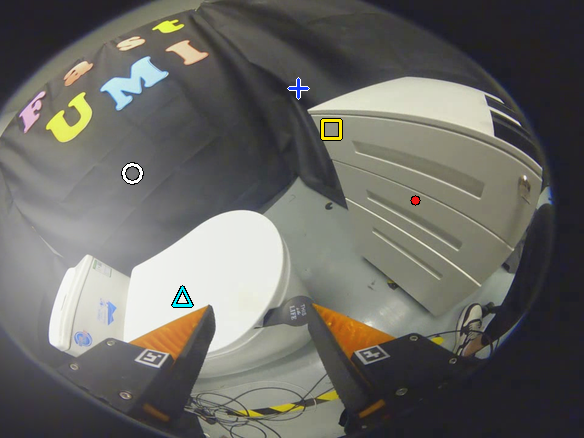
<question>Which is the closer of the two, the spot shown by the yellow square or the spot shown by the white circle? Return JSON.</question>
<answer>{"value": "spot shown by the yellow square"}</answer>
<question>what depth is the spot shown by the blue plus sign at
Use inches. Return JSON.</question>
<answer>{"value_in": 29.4}</answer>
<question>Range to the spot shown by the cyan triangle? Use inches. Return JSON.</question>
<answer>{"value_in": 11.0}</answer>
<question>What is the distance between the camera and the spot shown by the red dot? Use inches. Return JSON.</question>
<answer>{"value_in": 9.9}</answer>
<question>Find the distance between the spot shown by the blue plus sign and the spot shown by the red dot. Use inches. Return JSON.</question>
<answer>{"value_in": 33.2}</answer>
